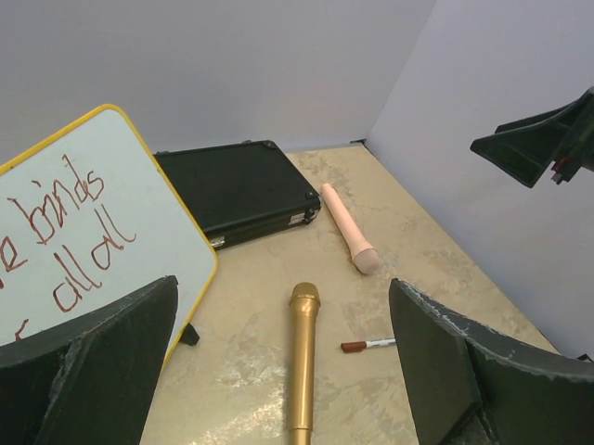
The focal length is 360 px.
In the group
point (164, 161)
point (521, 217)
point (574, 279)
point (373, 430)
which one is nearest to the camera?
point (373, 430)

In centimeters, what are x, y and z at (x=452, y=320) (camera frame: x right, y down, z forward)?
(4.2, 2.7, 10.1)

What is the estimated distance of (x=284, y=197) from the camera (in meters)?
0.677

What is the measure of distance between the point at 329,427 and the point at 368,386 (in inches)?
3.53

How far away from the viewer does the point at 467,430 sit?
0.088 m

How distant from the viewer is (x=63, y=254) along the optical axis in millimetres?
351

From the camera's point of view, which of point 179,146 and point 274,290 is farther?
point 179,146

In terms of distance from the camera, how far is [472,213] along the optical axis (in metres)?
0.849

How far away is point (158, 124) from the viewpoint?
2.236 feet

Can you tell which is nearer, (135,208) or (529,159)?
(529,159)

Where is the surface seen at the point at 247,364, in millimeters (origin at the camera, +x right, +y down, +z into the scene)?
(-78, 195, 503)

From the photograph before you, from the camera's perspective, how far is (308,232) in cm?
72.1

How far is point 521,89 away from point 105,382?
2.785 feet

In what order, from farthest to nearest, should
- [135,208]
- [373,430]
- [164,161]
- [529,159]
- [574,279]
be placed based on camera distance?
[574,279]
[164,161]
[373,430]
[135,208]
[529,159]

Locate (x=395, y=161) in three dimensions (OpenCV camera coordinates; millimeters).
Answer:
(260, -178, 1012)

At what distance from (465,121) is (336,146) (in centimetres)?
33.5

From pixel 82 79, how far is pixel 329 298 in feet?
1.735

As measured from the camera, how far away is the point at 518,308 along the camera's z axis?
0.801 metres

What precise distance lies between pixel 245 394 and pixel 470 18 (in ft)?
2.792

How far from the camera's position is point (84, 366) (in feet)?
0.274

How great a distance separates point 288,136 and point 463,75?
0.423 m

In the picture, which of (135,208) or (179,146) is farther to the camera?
(179,146)

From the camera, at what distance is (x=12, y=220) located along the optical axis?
31.5 cm
